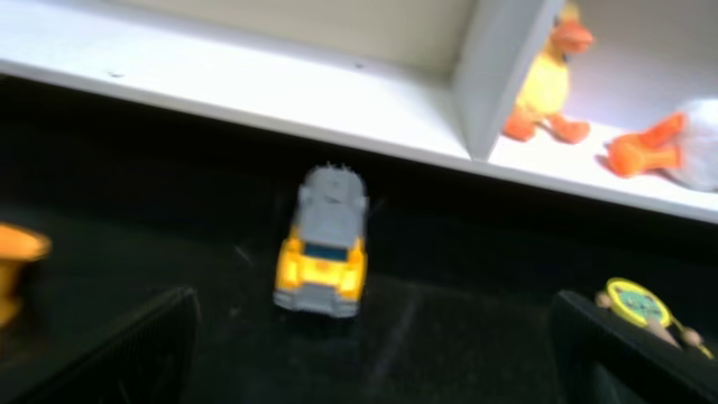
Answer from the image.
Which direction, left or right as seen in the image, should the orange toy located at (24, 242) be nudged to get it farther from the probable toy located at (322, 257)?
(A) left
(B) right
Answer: A
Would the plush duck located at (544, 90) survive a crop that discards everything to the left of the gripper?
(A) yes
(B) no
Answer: A
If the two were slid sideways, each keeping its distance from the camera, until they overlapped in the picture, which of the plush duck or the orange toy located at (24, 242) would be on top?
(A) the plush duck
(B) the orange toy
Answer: B
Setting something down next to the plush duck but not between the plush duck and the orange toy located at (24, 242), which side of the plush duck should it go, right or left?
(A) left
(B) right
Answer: B
